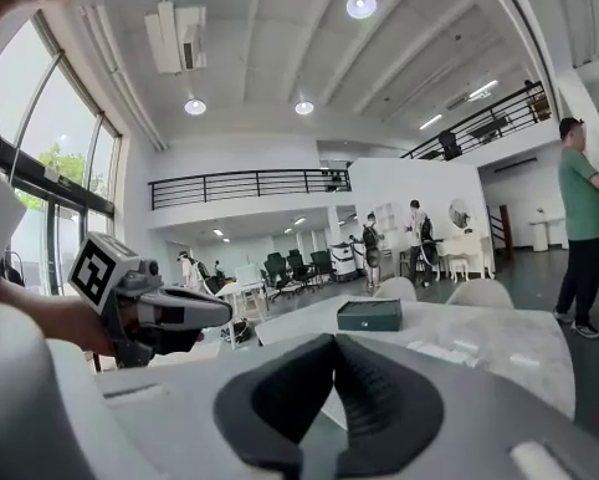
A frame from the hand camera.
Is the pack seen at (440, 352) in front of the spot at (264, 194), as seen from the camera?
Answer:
Yes.
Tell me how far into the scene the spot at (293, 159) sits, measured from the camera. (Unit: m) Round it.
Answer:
Depth: 6.16 m.
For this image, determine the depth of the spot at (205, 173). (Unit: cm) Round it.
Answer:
549 cm, roughly.
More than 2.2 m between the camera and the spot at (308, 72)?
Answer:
Yes.
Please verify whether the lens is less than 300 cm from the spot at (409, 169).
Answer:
No.
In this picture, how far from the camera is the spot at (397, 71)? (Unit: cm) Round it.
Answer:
Approximately 432 cm.
